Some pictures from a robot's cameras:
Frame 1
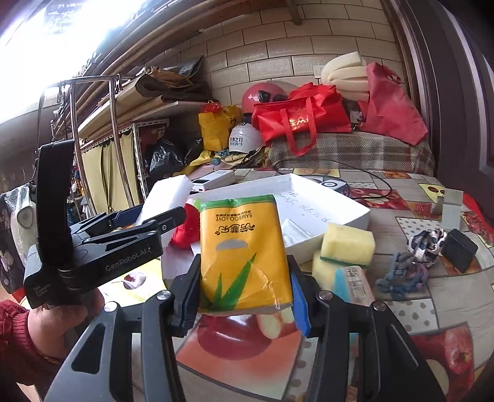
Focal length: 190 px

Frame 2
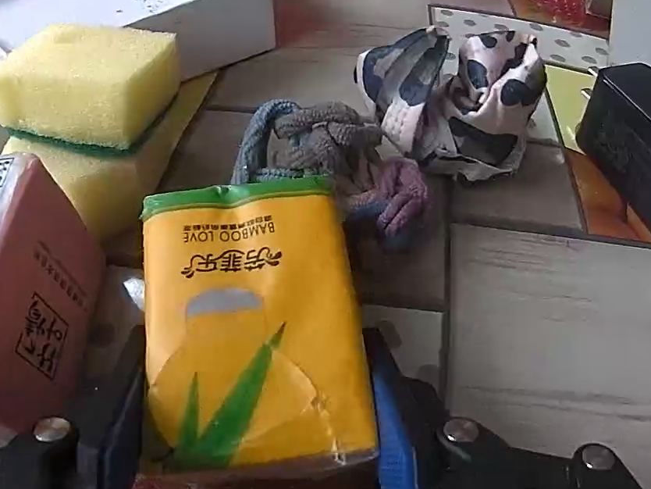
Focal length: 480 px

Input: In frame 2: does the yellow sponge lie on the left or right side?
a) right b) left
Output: b
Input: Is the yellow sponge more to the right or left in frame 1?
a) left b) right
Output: b
